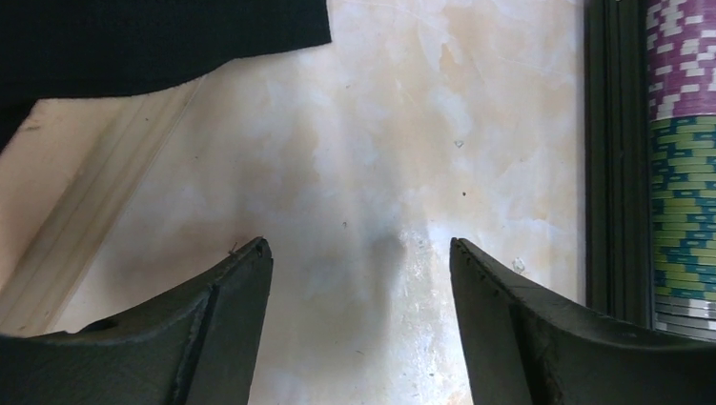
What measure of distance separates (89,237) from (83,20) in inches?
2.53

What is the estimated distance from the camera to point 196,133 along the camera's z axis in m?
0.155

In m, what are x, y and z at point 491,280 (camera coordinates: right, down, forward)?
(0.034, 0.020, 0.104)

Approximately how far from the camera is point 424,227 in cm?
17.7

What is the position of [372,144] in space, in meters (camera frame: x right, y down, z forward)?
(0.006, -0.025, 0.174)

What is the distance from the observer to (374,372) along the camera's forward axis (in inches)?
6.54

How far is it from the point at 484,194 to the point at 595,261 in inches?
2.36

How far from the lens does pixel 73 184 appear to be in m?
0.099

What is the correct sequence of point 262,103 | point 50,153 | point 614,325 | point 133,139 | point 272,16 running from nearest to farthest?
point 614,325
point 50,153
point 133,139
point 272,16
point 262,103

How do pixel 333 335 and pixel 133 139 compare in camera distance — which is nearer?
pixel 133 139

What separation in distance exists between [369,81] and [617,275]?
0.445 ft

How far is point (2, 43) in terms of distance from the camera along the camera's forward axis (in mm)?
99

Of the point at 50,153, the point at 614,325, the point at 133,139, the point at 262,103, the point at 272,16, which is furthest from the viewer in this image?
the point at 262,103

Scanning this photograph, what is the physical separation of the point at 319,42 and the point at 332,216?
0.070m

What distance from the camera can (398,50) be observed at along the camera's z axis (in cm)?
18.0

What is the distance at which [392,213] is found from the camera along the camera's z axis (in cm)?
17.4

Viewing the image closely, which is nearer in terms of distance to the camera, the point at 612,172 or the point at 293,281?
the point at 293,281

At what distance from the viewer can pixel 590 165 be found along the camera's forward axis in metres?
0.197

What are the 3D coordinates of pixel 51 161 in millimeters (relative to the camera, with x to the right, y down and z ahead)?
(-73, -10, 97)

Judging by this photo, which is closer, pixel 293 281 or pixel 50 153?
pixel 50 153

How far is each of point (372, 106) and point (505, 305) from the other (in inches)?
4.24

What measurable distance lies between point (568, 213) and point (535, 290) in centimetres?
11.8

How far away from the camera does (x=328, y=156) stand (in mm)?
168
